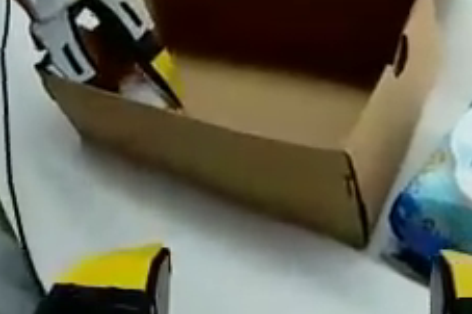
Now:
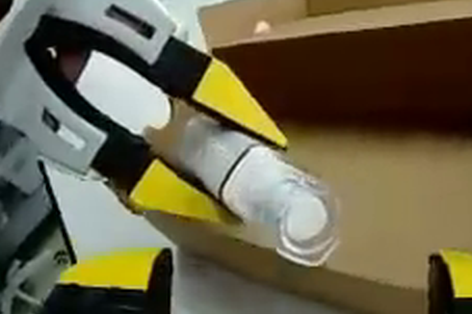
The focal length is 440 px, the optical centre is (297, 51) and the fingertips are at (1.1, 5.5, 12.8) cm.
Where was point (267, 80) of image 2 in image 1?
[184, 6]
